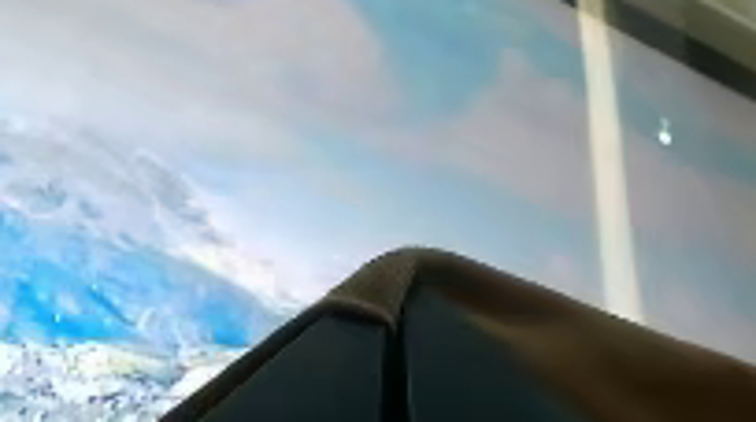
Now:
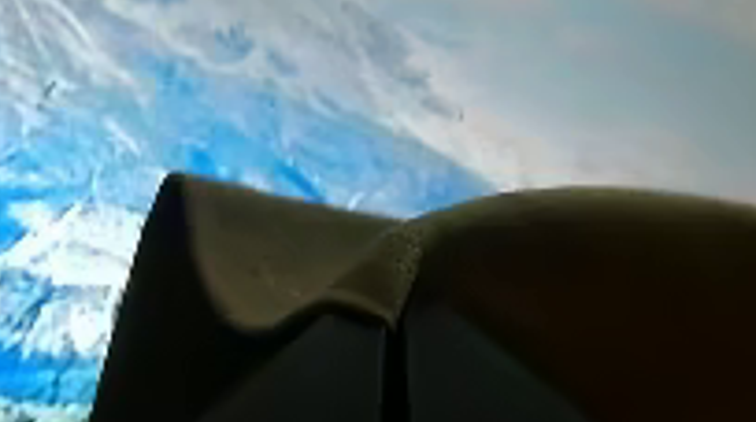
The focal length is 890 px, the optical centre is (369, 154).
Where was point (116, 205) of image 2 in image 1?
out of view
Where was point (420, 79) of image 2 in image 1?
[199, 216]
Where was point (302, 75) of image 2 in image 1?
[106, 218]
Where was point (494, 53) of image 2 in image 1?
[259, 193]
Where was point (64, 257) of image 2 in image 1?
out of view
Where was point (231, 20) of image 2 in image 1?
[49, 177]
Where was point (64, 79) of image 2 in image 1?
out of view
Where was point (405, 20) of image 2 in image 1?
[189, 170]
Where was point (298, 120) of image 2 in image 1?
[102, 254]
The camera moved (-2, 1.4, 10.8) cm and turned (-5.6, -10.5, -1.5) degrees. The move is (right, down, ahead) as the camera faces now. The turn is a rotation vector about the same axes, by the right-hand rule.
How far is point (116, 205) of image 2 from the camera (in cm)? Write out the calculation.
Match in image 1: out of view, so can't triangulate
Depth by eye ≈ 25.5 cm
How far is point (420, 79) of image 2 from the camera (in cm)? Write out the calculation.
Match in image 1: (199, 216)
Lens distortion: small
Corrected for the turn = (199, 216) rotated by (5.6, 10.5, 1.5) degrees = (364, 126)
Shift in x = 364 − 420 = -56 px
Pixels from centre = 364 − 369 = -5 px
Depth = (focal length × move right − pixels from centre × move ahead) / shift = (890 × (-2) − (-5) × 10.8) / (-56) = (-1780 − (-54)) / (-56) = -1726 / (-56) = 30.8 cm
